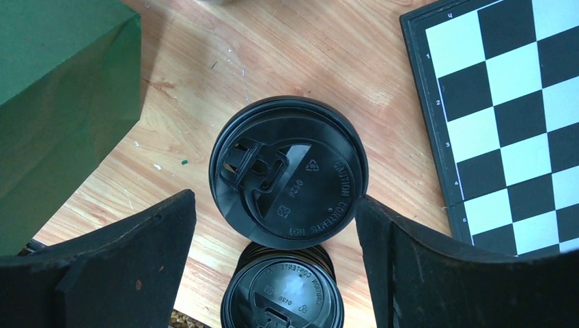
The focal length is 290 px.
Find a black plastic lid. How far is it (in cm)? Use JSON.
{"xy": [288, 164], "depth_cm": 15.2}
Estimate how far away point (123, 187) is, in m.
0.269
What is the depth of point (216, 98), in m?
0.242
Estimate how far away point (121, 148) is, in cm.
25.6
